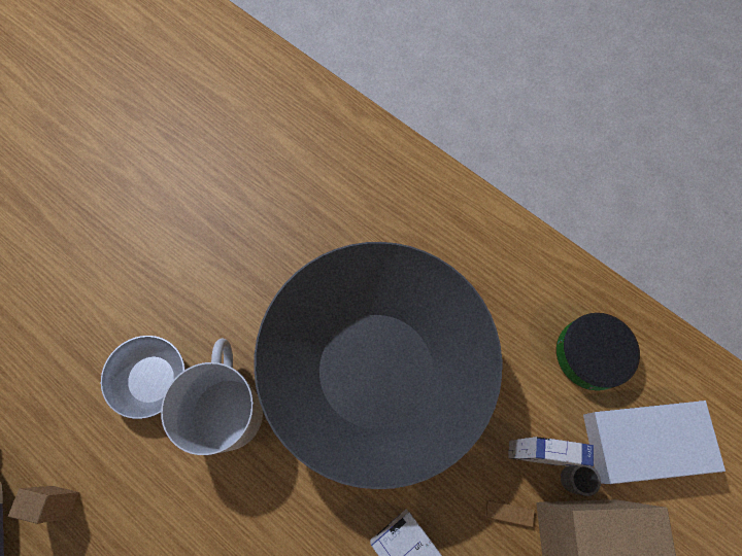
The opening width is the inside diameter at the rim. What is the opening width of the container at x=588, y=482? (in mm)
Approx. 26 mm
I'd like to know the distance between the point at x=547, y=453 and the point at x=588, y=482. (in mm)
Approx. 120 mm
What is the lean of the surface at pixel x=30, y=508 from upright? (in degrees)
Approx. 90°
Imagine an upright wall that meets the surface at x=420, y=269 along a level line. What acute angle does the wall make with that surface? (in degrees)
Approx. 32°
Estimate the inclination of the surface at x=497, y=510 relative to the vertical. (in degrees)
Approx. 90°
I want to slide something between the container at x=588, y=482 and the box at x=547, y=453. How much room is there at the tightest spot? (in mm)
Approx. 7 mm
